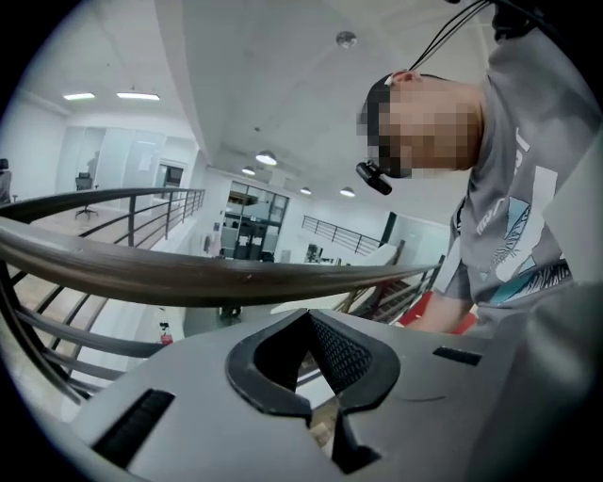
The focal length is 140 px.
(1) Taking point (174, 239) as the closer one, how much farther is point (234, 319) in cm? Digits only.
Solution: 212
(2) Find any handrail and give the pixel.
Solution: (187, 274)
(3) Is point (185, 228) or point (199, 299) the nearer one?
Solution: point (199, 299)
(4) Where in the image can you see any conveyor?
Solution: not in this picture
